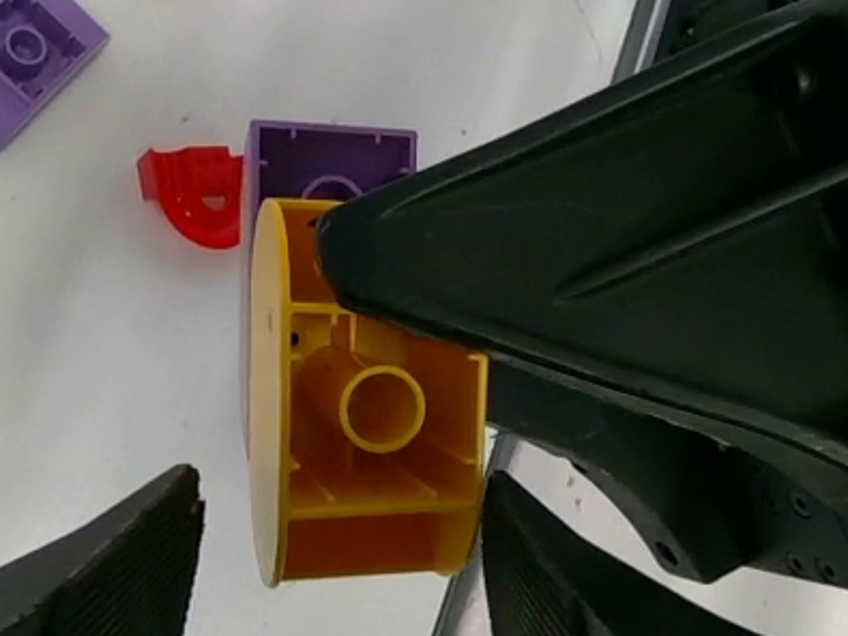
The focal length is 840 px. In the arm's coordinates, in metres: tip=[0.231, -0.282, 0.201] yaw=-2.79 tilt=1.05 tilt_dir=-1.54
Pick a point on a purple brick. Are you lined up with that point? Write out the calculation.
Purple brick: pixel (33, 44)
Going straight down, the gripper lands at: (337, 483)
Offset right in the image ≈ -0.038 m
Offset up in the image ≈ 0.148 m
Image right, in the arm's axes = (cos(yaw), sin(yaw)) = (cos(-2.79), sin(-2.79)) = (-0.939, -0.344)
Image up, in the arm's axes = (-sin(yaw), cos(yaw)) = (0.344, -0.939)
Move = offset right · image right + offset up · image up = -0.038 · (-0.939, -0.344) + 0.148 · (0.344, -0.939) = (0.087, -0.126) m
Target = tip + move = (0.231, -0.282) + (0.087, -0.126) = (0.318, -0.408) m
Distance to move = √(0.087² + (-0.126)²) = 0.153 m
Lined up (within 0.02 m)? 0.153 ≥ 0.02, so no
